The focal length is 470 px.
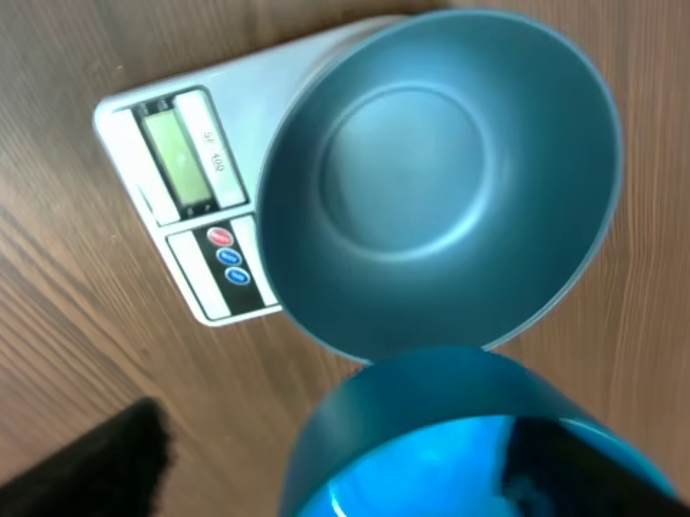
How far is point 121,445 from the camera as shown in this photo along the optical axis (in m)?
0.08

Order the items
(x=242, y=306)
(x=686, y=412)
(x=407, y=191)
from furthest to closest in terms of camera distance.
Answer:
(x=686, y=412) > (x=242, y=306) > (x=407, y=191)

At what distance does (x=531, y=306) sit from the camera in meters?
0.25

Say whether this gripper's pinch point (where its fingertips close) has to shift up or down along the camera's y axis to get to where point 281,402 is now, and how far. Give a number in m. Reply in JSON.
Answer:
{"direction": "down", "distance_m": 0.083}

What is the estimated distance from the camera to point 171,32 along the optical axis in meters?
0.24

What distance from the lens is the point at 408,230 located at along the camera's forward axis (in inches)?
11.01

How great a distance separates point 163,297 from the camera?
1.017 ft

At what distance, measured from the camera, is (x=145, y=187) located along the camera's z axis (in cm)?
25.8

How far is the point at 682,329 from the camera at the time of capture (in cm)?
45.0

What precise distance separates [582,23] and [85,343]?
38.1 centimetres

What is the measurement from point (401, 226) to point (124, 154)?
0.520ft

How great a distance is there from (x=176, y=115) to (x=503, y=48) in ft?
0.53

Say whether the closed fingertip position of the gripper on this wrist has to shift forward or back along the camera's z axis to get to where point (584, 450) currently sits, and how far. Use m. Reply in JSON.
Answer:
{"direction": "back", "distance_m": 0.024}

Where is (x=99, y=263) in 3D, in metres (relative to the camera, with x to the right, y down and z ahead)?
(-0.153, 0.003, 0.289)

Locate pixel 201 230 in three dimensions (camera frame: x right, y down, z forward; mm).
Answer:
(-84, -17, 275)

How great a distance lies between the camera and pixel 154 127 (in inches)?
9.54

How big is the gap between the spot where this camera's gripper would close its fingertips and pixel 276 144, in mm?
114

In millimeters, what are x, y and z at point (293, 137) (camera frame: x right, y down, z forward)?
(-22, -53, 205)

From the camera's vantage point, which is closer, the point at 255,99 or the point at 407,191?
the point at 255,99

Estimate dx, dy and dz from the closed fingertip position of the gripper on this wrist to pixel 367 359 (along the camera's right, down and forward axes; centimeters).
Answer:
(1.3, 1.7, 13.9)

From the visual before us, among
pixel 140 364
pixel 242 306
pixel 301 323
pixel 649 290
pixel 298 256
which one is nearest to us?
pixel 301 323

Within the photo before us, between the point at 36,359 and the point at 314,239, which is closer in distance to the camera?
the point at 314,239

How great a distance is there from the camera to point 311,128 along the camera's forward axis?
22.7 cm

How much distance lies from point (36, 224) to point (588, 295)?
1.352 feet

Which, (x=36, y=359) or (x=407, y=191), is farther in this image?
(x=36, y=359)

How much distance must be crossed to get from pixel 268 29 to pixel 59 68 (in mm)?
108

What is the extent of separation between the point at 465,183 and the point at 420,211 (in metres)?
0.03
